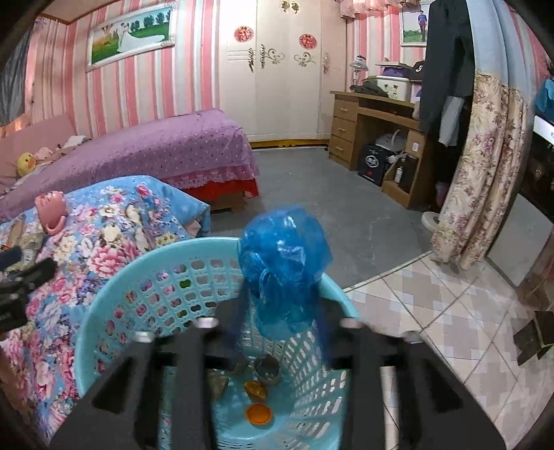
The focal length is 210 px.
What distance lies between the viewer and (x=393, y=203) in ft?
4.549

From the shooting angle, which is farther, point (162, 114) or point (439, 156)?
point (162, 114)

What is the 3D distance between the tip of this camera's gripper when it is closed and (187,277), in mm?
156

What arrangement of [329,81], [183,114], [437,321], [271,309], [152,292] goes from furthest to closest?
1. [183,114]
2. [329,81]
3. [437,321]
4. [152,292]
5. [271,309]

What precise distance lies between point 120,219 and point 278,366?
13.46 inches

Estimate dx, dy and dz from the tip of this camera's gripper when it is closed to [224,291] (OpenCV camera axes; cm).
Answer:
(-6.9, 4.7, 13.1)

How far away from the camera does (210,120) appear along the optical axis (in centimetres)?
119.9

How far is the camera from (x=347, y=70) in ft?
6.929

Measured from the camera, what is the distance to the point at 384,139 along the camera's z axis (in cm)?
161.2

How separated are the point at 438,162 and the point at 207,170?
1.466 meters

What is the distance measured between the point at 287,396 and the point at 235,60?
2547mm

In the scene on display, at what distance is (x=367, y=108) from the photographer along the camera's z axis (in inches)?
56.81

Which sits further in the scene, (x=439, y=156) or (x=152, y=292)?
(x=439, y=156)

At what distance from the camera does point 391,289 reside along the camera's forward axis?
2.541 ft

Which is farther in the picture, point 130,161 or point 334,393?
point 130,161

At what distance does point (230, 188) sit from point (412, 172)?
1.198m

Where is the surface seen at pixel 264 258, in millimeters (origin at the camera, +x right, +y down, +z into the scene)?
(-6, 14, 97)

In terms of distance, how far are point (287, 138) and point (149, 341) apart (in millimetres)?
2621

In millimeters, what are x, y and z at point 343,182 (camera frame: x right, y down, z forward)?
(531, -362, 1643)

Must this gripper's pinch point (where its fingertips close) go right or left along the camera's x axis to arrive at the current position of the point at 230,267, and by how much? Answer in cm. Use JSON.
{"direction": "left", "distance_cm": 5.6}

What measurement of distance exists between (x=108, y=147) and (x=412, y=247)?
1874 millimetres

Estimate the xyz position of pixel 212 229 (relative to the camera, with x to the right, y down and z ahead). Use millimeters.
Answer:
(-343, 10, 1097)

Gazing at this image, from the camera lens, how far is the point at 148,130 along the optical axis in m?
1.191

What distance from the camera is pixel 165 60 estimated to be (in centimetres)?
182.4

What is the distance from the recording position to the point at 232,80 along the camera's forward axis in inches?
72.52

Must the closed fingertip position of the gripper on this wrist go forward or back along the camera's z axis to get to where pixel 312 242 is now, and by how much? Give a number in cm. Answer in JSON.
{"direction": "back", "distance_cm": 2.6}

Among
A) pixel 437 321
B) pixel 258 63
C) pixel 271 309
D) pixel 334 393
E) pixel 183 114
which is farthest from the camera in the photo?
pixel 183 114
